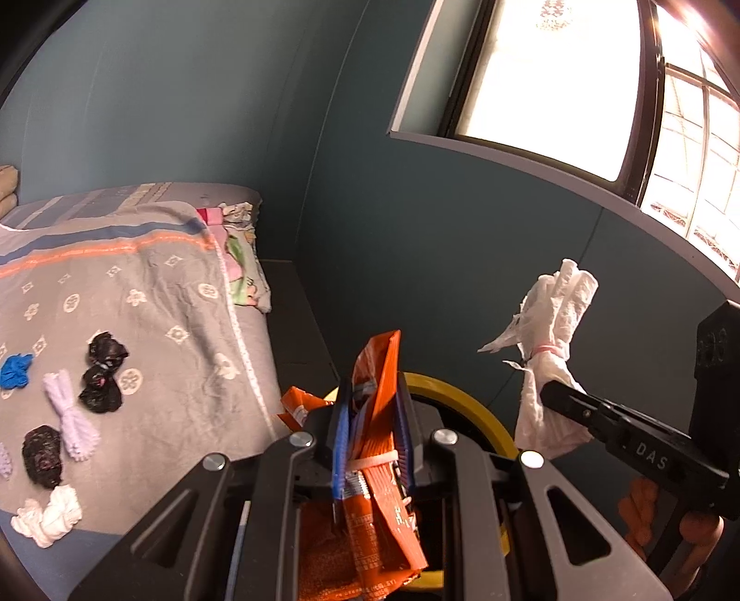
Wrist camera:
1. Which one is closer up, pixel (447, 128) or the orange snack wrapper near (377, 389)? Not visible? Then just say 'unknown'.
The orange snack wrapper near (377, 389)
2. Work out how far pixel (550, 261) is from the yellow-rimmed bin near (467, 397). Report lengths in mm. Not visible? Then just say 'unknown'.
236 millimeters
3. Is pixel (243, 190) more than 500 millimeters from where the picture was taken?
Yes
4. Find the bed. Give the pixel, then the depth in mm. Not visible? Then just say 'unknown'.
(152, 332), 364 millimeters
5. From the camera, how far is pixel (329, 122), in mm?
1238 millimeters
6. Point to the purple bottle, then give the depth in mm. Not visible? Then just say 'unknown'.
unknown
